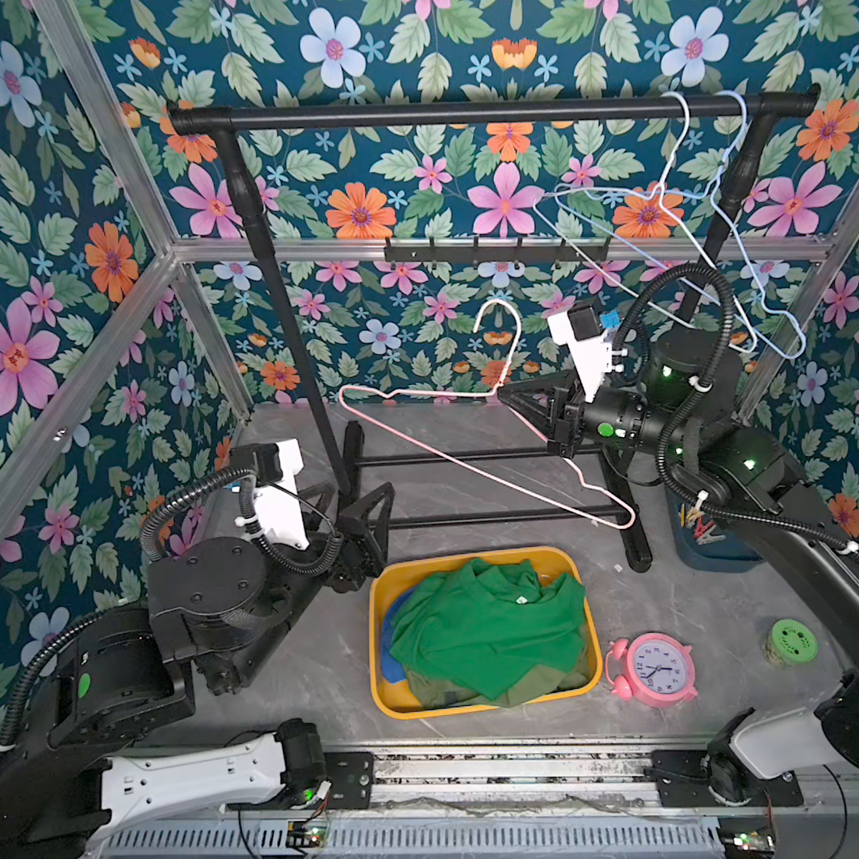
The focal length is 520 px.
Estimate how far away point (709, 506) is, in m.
0.455
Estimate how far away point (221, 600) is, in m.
0.323
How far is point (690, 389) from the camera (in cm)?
42.8
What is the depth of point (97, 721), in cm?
33.7
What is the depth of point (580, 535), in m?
1.019
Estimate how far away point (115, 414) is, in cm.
84.1
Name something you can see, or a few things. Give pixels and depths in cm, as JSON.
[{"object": "pink alarm clock", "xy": [641, 669], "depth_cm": 83.2}]
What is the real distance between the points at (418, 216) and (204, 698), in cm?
87.4
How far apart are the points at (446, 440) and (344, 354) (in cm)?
29.3
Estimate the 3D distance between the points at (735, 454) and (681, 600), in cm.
56.2
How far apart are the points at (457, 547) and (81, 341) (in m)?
0.683
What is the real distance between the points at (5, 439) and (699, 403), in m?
0.790
